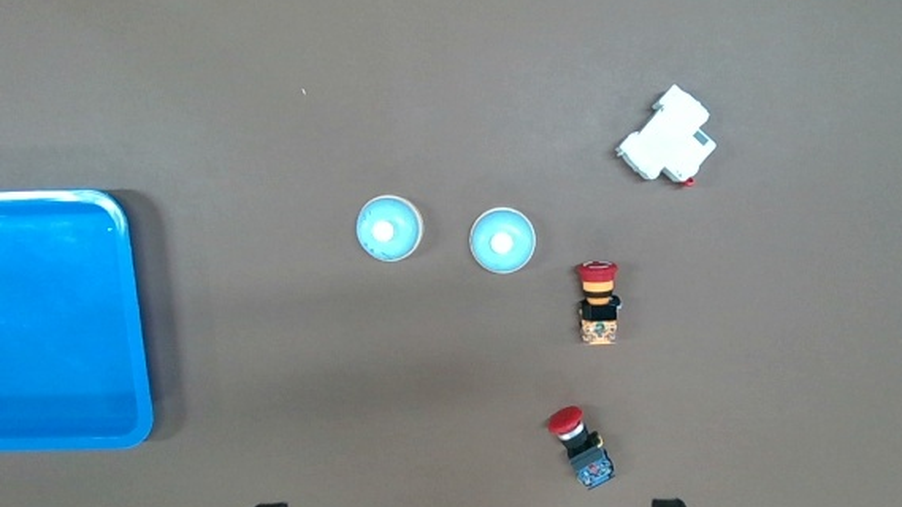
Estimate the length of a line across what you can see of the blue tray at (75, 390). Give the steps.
Physical span ≈ 26.0 cm
Opposite edges: (71, 192), (77, 449)
Span in the image = √((77 - 71)² + (449 - 192)²) = 257 px
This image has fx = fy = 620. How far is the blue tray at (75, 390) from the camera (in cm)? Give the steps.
Depth = focal length · physical span / span in the image = 620 · 26.0 / 257 = 62.7 cm
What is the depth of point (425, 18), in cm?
57.5
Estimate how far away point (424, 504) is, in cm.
65.2
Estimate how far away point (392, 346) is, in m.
0.625
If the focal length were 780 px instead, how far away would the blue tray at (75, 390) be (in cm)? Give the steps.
Depth = focal length · physical span / span in the image = 780 · 26.0 / 257 = 78.9 cm
